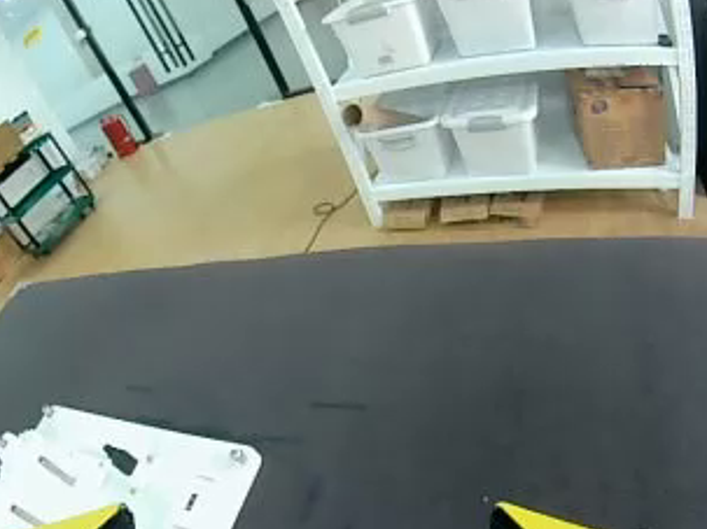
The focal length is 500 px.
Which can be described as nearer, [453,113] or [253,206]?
[453,113]

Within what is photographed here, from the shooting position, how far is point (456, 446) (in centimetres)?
29.5

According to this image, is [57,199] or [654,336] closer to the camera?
[654,336]

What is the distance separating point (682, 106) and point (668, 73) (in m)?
0.119

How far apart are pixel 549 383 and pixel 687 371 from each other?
10.0 cm

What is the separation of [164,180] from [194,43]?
1.088m

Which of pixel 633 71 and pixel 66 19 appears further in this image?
pixel 66 19

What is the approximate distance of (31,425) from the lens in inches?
18.34

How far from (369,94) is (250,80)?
2.166 meters

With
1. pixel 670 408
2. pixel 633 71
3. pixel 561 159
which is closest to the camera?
pixel 670 408

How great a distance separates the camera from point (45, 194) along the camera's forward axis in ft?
9.848

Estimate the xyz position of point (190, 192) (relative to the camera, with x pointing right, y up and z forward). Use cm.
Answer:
(-89.2, 41.9, 262.1)

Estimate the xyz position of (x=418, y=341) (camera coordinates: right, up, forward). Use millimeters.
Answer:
(50, -58, 374)

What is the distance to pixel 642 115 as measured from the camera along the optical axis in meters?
1.205

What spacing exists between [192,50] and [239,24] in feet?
1.403

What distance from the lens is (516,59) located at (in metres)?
1.214

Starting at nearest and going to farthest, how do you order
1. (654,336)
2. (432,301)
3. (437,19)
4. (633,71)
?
(654,336), (432,301), (633,71), (437,19)

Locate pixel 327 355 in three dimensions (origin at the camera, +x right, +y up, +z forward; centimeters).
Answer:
(-2.1, -7.3, 39.6)

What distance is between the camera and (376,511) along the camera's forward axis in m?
0.276

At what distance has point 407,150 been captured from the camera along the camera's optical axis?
155.0 centimetres

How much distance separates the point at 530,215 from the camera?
58.86 inches

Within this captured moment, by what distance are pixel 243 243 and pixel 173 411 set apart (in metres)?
1.614

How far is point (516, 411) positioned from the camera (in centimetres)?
29.9
